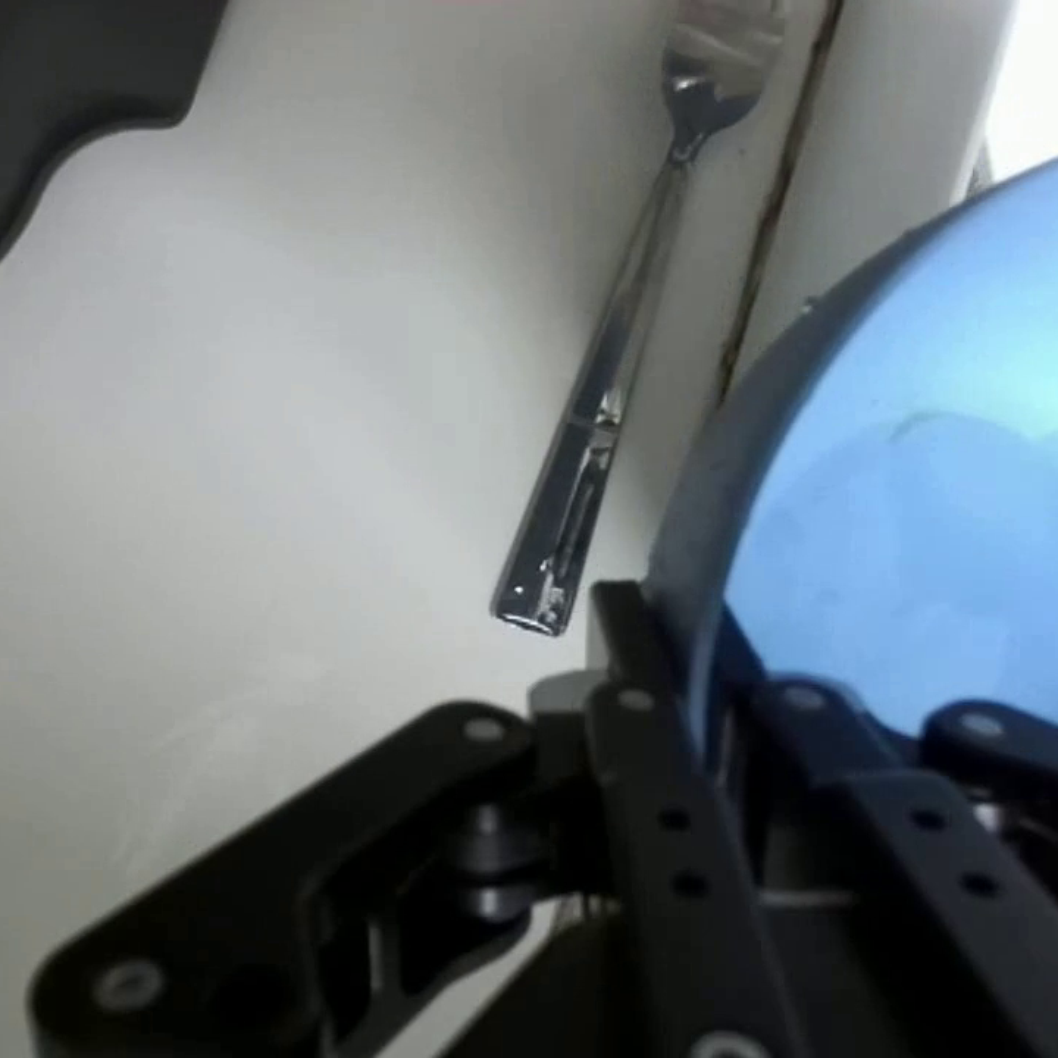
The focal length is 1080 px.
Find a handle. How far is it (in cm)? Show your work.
Location: (544, 570)
Edges: (524, 628), (682, 157)
Size in the image = √((682 - 524)² + (628 - 157)²) = 497 px
True size ≈ 12.5 cm
Depth = focal length × true size / size in the image = 1080 × 12.5 / 497 = 27.2 cm
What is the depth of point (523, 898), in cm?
12.5
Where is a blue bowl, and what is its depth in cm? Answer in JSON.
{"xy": [1033, 501], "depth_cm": 19.3}
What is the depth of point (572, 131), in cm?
27.0
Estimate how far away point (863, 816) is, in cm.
9.8
